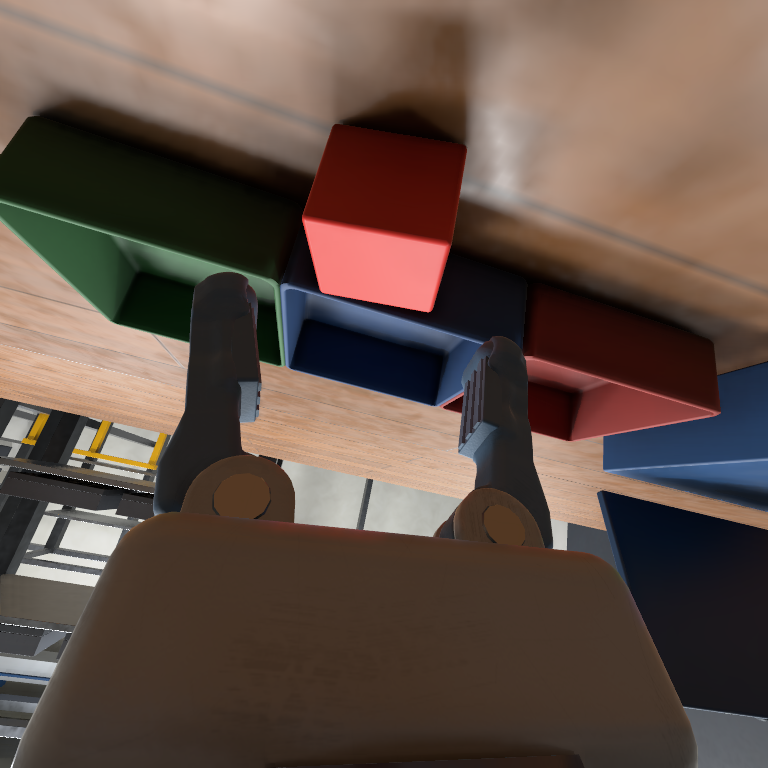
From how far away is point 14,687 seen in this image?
612.8cm

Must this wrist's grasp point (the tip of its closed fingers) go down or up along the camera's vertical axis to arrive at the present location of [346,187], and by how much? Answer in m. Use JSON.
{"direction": "up", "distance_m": 0.049}

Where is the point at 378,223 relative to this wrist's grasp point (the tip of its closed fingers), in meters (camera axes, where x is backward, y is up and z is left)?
(0.003, 0.035, -0.003)

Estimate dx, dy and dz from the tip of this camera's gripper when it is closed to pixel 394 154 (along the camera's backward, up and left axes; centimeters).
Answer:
(-0.7, 6.4, -0.8)

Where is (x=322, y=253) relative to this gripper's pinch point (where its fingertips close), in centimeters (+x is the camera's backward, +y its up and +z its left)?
(-1.3, 3.1, 1.8)

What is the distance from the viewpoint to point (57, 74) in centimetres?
13.8

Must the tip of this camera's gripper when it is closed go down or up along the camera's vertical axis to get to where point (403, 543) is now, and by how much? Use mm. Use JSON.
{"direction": "down", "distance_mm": 39}

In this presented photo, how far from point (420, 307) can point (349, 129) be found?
69mm

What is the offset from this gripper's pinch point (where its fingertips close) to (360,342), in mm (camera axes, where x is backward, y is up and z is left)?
(-165, 16, 14)

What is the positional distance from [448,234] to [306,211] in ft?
0.154

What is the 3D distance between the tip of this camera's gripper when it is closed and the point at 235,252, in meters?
0.080

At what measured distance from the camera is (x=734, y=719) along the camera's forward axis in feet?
5.995

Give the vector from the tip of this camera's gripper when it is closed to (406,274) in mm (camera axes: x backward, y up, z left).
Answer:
(-15, 24, -13)

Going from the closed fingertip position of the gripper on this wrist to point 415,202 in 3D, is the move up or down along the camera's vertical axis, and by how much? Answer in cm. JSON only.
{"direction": "up", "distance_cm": 4.4}

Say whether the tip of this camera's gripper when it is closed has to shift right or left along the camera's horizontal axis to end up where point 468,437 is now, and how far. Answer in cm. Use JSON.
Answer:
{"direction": "right", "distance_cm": 2.8}

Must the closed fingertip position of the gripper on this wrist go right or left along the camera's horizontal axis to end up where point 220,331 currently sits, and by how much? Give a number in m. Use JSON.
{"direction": "left", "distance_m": 0.036}

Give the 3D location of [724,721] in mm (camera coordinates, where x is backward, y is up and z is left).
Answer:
(-1863, -1709, -1724)

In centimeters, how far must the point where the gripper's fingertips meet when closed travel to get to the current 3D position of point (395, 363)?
16.8

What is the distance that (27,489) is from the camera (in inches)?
73.66

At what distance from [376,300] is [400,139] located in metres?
0.058
